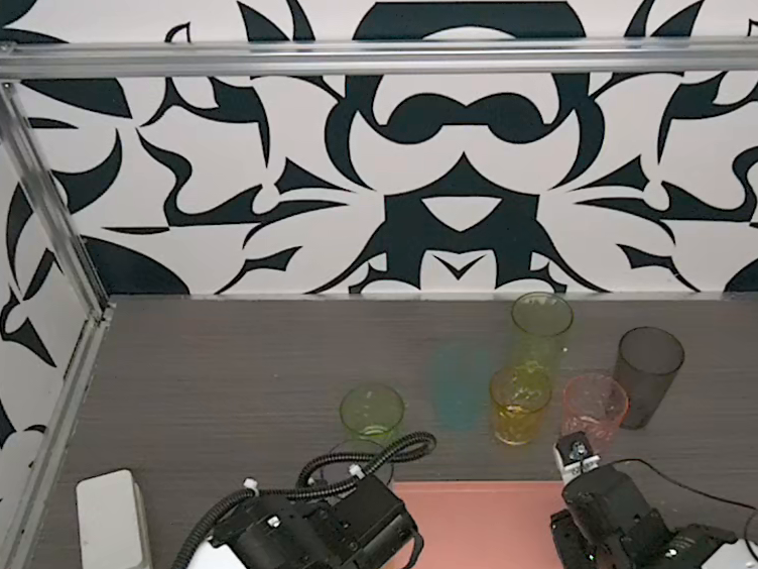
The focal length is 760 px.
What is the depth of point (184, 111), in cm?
102.6
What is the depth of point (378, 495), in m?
0.608
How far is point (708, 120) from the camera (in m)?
1.063
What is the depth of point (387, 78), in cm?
100.6
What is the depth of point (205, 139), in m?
1.059
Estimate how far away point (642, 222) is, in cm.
118.7
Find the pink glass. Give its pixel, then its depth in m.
(598, 403), 1.050 m
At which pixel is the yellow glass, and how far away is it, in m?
(526, 389), 1.052 m
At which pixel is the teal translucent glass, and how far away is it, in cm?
(461, 366), 105.0 cm
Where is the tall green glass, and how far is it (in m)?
(540, 319), 1.046 m
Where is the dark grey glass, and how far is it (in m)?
(650, 358), 0.992 m
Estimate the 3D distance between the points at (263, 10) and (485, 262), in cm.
50.2
